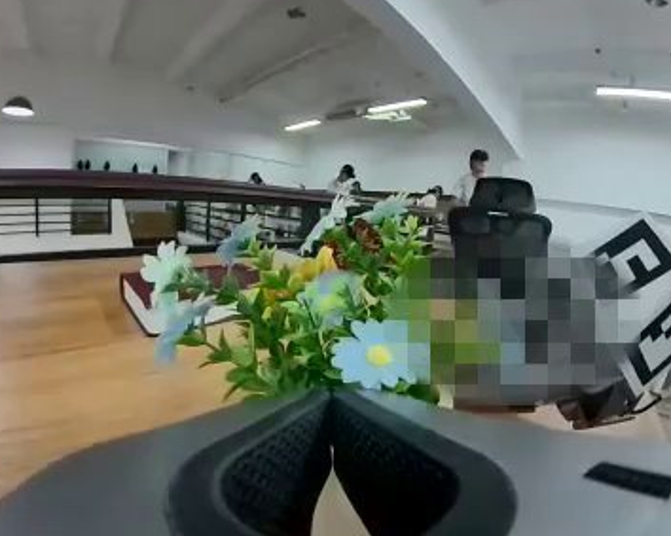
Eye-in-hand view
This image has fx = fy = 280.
Quick one: depth of pixel (262,436)?
=> approximately 2.8 inches
Is it the case that pixel (414,447) lies farther from the camera than pixel (154,381)? Reply YES or NO.
=> NO
At what distance from the camera does pixel (160,379) appear?
=> approximately 9.4 inches
Compute the depth of pixel (499,124) in camera coordinates.
=> approximately 114.3 inches
If I'm looking through this camera, how far away is pixel (558,158)?
=> approximately 144.5 inches
Is pixel (275,411) less than 2 inches from the camera? Reply YES or NO.
=> NO
How far is it from pixel (275,411) over to pixel (160,379)?
=> approximately 8.9 inches
